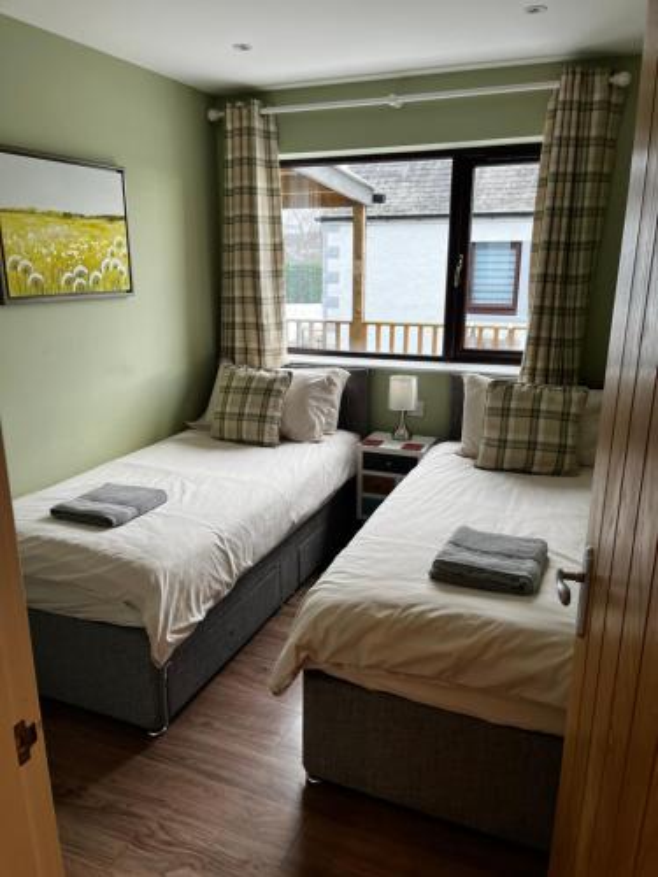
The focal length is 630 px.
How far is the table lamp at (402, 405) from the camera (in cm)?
352.7
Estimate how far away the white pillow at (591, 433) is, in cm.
308.8
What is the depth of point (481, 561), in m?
1.946
